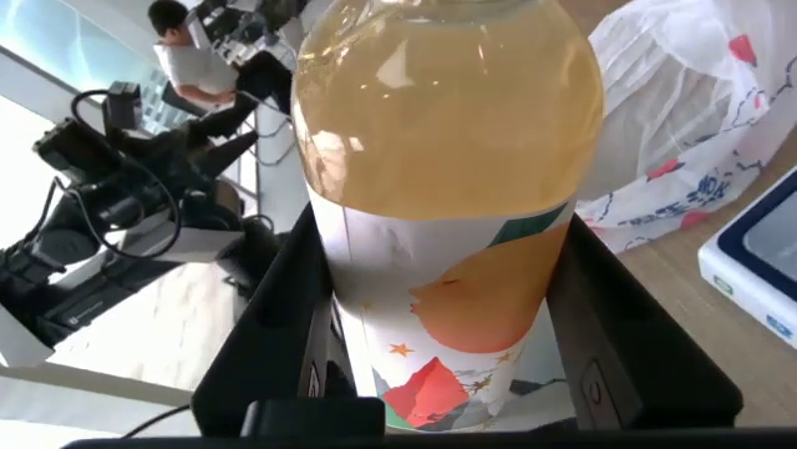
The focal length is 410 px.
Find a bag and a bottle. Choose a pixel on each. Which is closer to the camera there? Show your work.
Bag: pixel (699, 55), depth ≈ 42.3 cm
Bottle: pixel (450, 87), depth ≈ 6.9 cm
Comparison: 6.9 < 42.3
Closer: bottle
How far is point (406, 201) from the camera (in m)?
0.074
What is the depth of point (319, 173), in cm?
8.0
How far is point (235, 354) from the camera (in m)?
0.075
